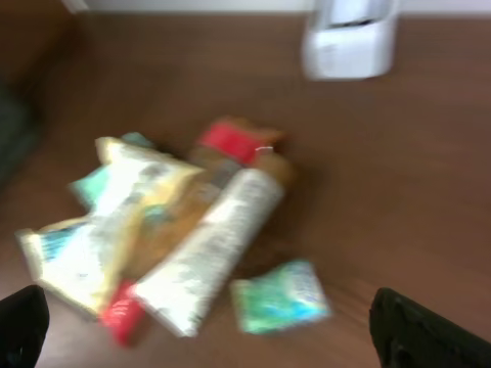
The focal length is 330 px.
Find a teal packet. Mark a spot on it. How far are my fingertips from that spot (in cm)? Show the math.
Where the fingertips would meet: pixel (207, 304), depth ≈ 9.5 cm
Teal packet: pixel (279, 301), depth ≈ 30.7 cm
Forward = object depth - fingertip depth = 30.7 - 9.5 = 21.2 cm
Right of the fingertips ≈ 6.7 cm
Down from the fingertips ≈ 7.5 cm
Total distance = sqrt(forward^2 + right^2 + down^2) = sqrt(21.2^2 + 6.7^2 + 7.5^2) = 23.5 cm
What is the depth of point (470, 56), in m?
0.396
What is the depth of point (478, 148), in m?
0.335
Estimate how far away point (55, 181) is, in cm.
57.5
